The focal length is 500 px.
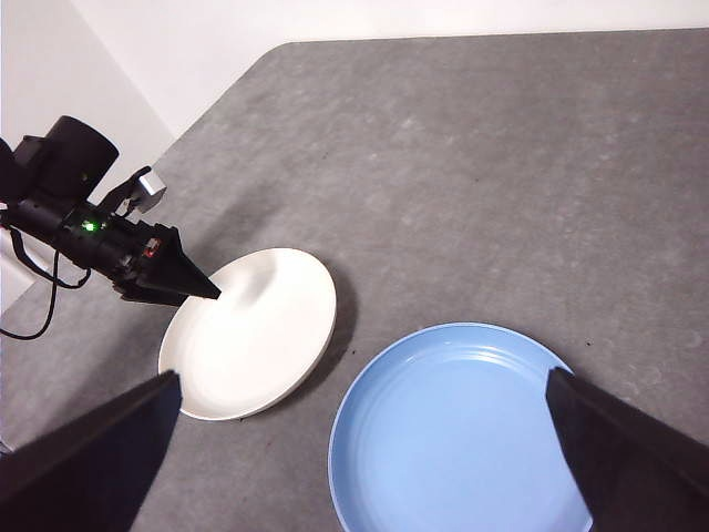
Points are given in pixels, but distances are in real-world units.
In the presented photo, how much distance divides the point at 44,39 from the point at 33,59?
0.057 m

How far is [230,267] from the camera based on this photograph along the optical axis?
0.578 metres

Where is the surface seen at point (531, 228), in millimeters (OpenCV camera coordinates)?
(165, -35, 493)

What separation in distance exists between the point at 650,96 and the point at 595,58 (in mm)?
107

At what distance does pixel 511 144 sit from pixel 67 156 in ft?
1.480

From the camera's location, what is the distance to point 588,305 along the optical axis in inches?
16.64

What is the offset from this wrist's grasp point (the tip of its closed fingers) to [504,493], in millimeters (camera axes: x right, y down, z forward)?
(98, 132, 230)

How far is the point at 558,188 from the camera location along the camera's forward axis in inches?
20.18

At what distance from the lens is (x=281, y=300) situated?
21.29 inches

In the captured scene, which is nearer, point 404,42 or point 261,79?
point 404,42

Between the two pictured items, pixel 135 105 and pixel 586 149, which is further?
pixel 135 105

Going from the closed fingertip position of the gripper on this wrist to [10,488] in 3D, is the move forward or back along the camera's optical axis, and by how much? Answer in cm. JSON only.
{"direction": "back", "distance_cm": 5.0}

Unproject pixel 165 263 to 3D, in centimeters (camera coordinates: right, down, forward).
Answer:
(-18.8, -0.1, 47.7)

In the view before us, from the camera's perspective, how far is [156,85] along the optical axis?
1.355 metres

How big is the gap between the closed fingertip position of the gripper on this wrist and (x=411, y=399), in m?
0.306

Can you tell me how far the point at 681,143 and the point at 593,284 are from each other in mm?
189

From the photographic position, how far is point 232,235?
65.3cm

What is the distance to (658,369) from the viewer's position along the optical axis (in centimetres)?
37.2

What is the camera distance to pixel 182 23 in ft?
3.604

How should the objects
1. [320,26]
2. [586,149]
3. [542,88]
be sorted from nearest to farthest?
[586,149]
[542,88]
[320,26]

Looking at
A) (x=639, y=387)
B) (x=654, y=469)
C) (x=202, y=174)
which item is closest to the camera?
(x=654, y=469)

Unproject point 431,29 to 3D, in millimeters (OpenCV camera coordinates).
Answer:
(108, -372, 794)

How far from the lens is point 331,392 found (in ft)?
1.487

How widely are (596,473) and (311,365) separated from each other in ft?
1.210

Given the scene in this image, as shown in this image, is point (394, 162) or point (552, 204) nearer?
point (552, 204)

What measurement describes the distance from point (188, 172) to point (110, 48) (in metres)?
0.792

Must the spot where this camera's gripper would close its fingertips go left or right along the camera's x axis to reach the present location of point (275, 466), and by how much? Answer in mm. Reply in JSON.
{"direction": "left", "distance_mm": 76}
